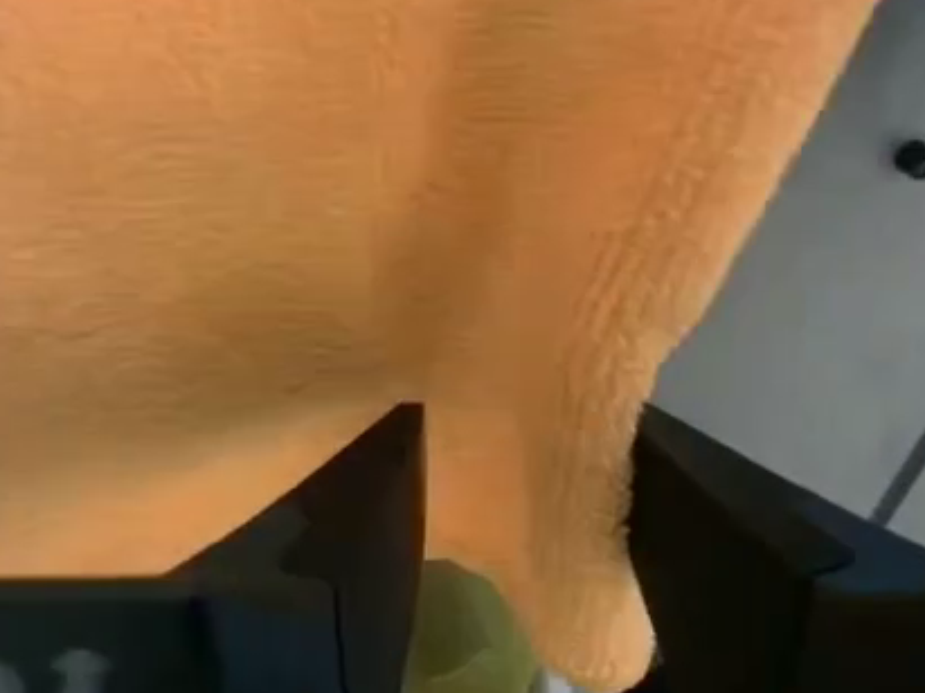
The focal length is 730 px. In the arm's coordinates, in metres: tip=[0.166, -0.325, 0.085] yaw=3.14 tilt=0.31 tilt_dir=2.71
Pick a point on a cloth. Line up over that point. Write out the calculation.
Cloth: at (536, 502)
Going straight down, the gripper lands at: (515, 433)
Error right in the image ≈ 0.001 m
Error up in the image ≈ -0.008 m
Image right, in the arm's axes = (cos(yaw), sin(yaw)) = (cos(3.14), sin(3.14)) = (-1.000, 0.002)
Image up, in the arm's axes = (-sin(yaw), cos(yaw)) = (-0.002, -1.000)
Move = error right · image right + error up · image up = 0.001 · (-1.000, 0.002) + (-0.008) · (-0.002, -1.000) = (-0.001, 0.008) m
New position = tip + move = (0.166, -0.325) + (-0.001, 0.008) = (0.165, -0.317) m
Length of the move = √((-0.001)² + 0.008²) = 0.008 m
Lined up already (within 0.02 m)? 0.008 < 0.02, so yes
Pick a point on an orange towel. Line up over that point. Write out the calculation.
Orange towel: at (174, 190)
Going straight down, the gripper lands at: (515, 433)
Error right in the image ≈ -0.045 m
Error up in the image ≈ 0.030 m
Image right, in the arm's axes = (cos(yaw), sin(yaw)) = (cos(3.14), sin(3.14)) = (-1.000, 0.002)
Image up, in the arm's axes = (-sin(yaw), cos(yaw)) = (-0.002, -1.000)
Move = error right · image right + error up · image up = -0.045 · (-1.000, 0.002) + 0.030 · (-0.002, -1.000) = (0.045, -0.030) m
New position = tip + move = (0.166, -0.325) + (0.045, -0.030) = (0.211, -0.355) m
Length of the move = √(0.045² + (-0.030)²) = 0.054 m
Lined up already (within 0.02 m)? 0.054 ≥ 0.02, so no
